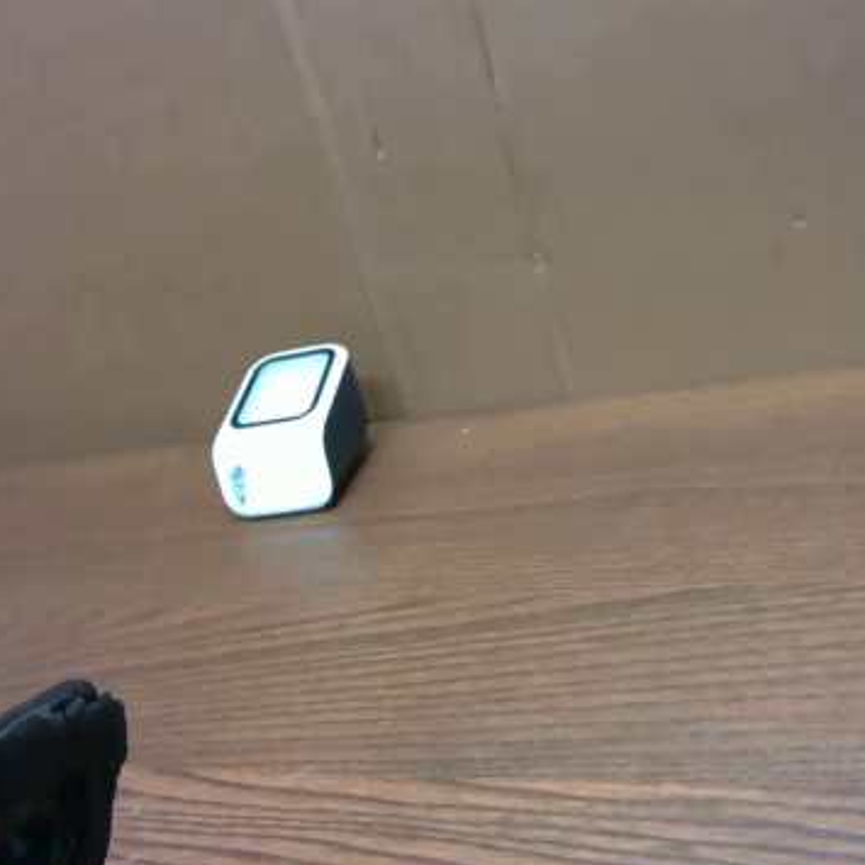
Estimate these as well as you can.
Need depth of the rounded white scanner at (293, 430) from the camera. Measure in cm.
~56.5 centimetres.

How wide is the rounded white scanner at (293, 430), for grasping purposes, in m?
~0.118 metres.

